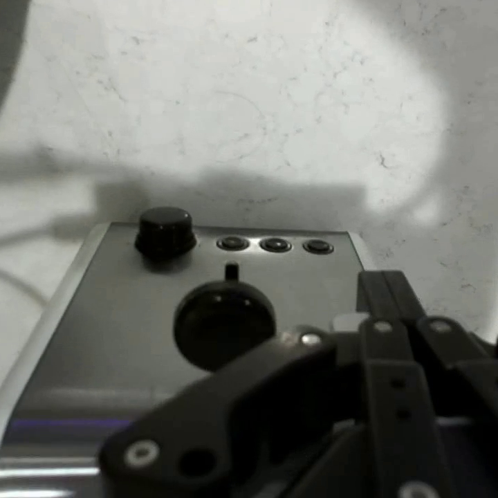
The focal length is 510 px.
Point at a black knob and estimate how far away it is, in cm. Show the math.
Pixel: (164, 239)
Endpoints: (136, 238), (191, 228)
Size in pixels = √((191 − 136)² + (238 − 228)²) = 56 px
Real size ≈ 2.6 cm
Distance = focal length × real size / size in pixels = 510 × 2.6 / 56 = 23.7 cm
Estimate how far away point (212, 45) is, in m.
0.257
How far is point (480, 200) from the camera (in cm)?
31.2
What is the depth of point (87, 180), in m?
0.283
